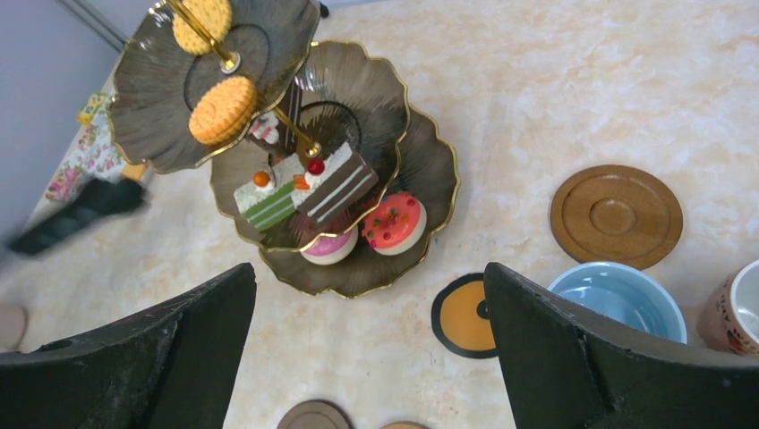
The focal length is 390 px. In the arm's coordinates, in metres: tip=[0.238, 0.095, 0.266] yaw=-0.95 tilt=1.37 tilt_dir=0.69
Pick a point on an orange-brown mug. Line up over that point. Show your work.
Orange-brown mug: pixel (729, 317)
Going straight down, the gripper lands at: (459, 359)
Gap right in the picture ≈ 0.189 m
Gap up in the picture ≈ 0.008 m
Picture right, in the arm's axes = (cos(yaw), sin(yaw)) = (cos(-0.95), sin(-0.95)) = (0.582, -0.813)
Picture up, in the arm's axes = (-sin(yaw), cos(yaw)) = (0.813, 0.582)
Move = gap right × picture right + gap up × picture up = 0.189 × (0.582, -0.813) + 0.008 × (0.813, 0.582) = (0.117, -0.149) m
Target = tip + move = (0.238, 0.095) + (0.117, -0.149) = (0.355, -0.054) m
Length of the move = √(0.117² + (-0.149)²) = 0.189 m
Already lined up (within 0.02 m)? 0.189 ≥ 0.02, so no
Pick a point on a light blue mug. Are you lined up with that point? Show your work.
Light blue mug: pixel (607, 286)
Going straight down, the gripper lands at: (459, 359)
Gap right in the picture ≈ 0.131 m
Gap up in the picture ≈ 0.045 m
Picture right, in the arm's axes = (cos(yaw), sin(yaw)) = (cos(-0.95), sin(-0.95)) = (0.582, -0.813)
Picture up, in the arm's axes = (-sin(yaw), cos(yaw)) = (0.813, 0.582)
Move = gap right × picture right + gap up × picture up = 0.131 × (0.582, -0.813) + 0.045 × (0.813, 0.582) = (0.113, -0.080) m
Target = tip + move = (0.238, 0.095) + (0.113, -0.080) = (0.351, 0.015) m
Length of the move = √(0.113² + (-0.080)²) = 0.138 m
Lined up (within 0.02 m)? 0.138 ≥ 0.02, so no
